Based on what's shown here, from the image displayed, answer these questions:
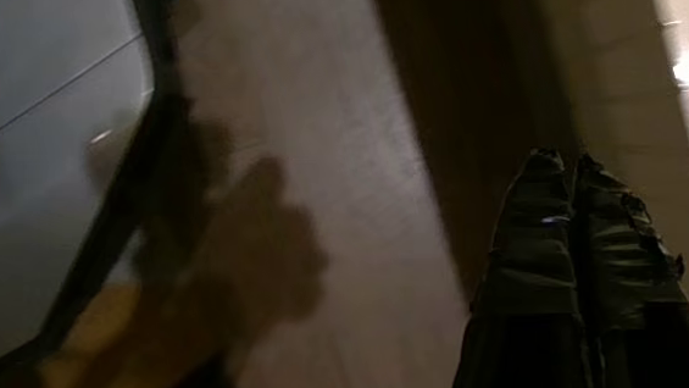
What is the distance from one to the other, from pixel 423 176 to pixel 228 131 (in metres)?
0.161

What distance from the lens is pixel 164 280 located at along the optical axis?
0.659m

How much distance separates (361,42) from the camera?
654 mm

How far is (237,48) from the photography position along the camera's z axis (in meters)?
0.656

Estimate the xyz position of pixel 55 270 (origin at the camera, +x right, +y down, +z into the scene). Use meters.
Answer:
(-0.153, 0.042, 0.457)

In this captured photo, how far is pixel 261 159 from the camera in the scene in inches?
25.90

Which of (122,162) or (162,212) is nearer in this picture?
(122,162)

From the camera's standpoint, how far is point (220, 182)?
65.7cm

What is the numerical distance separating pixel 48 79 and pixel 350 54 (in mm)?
265

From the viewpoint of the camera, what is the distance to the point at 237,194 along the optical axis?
65.7cm

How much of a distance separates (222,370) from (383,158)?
0.218 m

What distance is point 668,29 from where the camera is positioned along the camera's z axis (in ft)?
0.739

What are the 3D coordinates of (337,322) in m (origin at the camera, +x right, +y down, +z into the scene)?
(-0.004, 0.107, 0.660)

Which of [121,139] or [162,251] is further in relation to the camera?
[162,251]

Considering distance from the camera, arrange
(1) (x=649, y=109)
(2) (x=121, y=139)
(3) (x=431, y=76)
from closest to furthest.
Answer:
(1) (x=649, y=109) < (2) (x=121, y=139) < (3) (x=431, y=76)

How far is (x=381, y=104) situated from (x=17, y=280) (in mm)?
308

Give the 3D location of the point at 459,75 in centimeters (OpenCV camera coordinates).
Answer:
(9.7, -10.0, 64.9)

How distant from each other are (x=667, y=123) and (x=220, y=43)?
1.531ft

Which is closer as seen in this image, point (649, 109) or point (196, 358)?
point (649, 109)

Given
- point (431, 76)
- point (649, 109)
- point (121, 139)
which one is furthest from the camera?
point (431, 76)

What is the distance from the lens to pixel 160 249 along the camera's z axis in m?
0.658

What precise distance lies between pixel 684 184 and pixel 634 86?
42mm

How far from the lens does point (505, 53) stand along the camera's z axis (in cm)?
64.7
